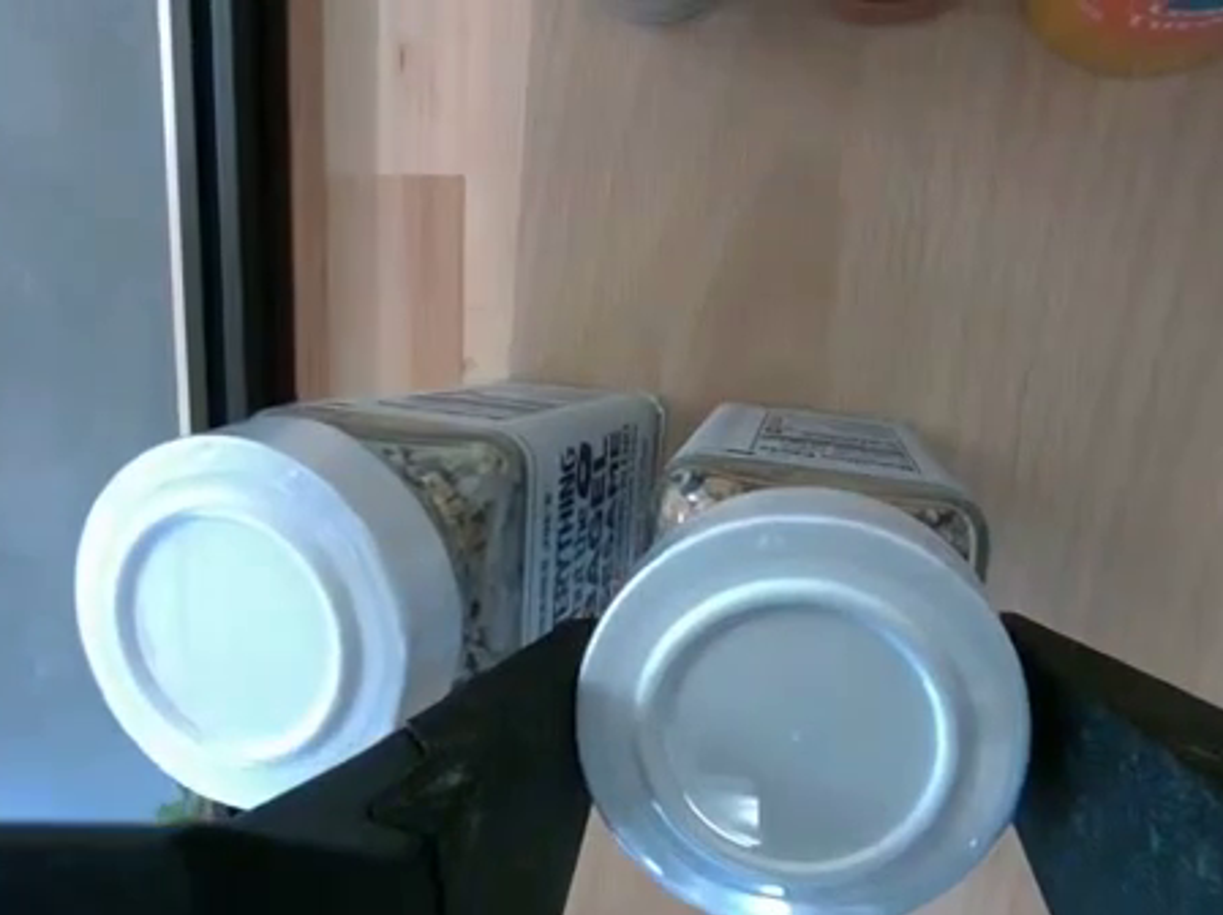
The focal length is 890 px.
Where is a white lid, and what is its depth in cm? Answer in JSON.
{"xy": [265, 586], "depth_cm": 9.7}
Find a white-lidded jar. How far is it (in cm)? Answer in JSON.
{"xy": [339, 546], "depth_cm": 9.6}
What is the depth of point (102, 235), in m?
0.270
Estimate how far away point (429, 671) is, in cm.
10.0
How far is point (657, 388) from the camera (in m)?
0.194
